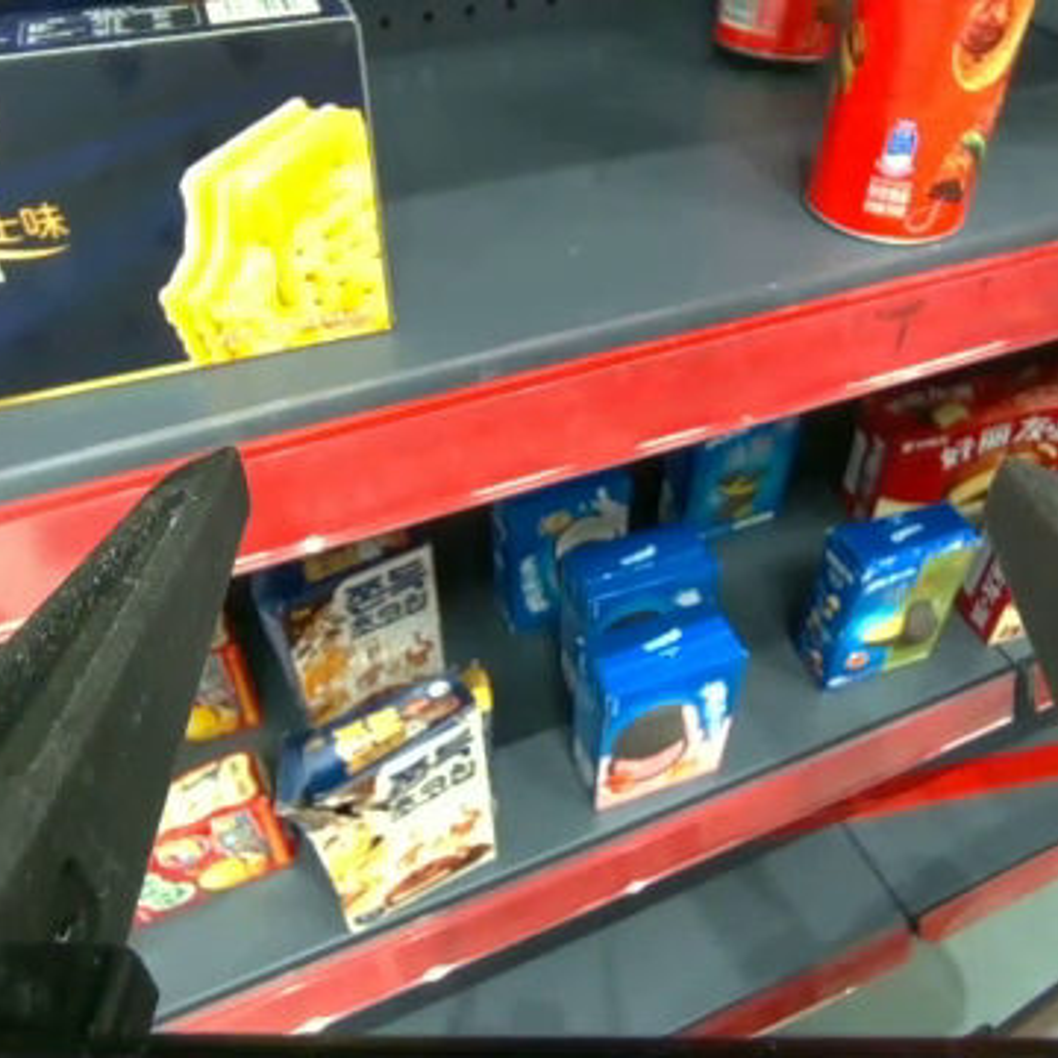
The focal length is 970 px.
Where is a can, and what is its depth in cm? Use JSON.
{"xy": [930, 48], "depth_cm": 33.2}
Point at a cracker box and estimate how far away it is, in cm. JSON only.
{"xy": [66, 180], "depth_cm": 26.3}
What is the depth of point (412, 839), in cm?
55.5
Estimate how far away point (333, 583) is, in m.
0.582
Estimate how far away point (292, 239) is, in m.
0.295
